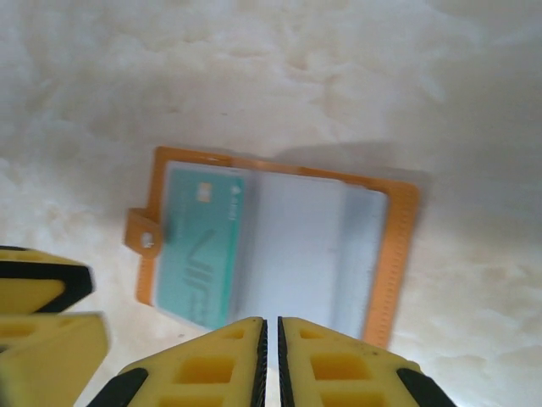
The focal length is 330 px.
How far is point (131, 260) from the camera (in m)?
0.230
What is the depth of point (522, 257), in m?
0.136
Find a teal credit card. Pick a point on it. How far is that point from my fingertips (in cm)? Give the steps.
Where the fingertips would meet: pixel (273, 333), depth: about 9.3 cm
Teal credit card: pixel (204, 201), depth: about 19.1 cm
Ahead = object depth - fingertip depth = 19.1 - 9.3 = 9.8 cm
Right of the fingertips: about -3.9 cm
Down from the fingertips: about -3.9 cm
Distance = sqrt(ahead^2 + right^2 + down^2) = sqrt(9.8^2 + (-3.9)^2 + (-3.9)^2) = 11.2 cm
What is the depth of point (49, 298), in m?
0.159
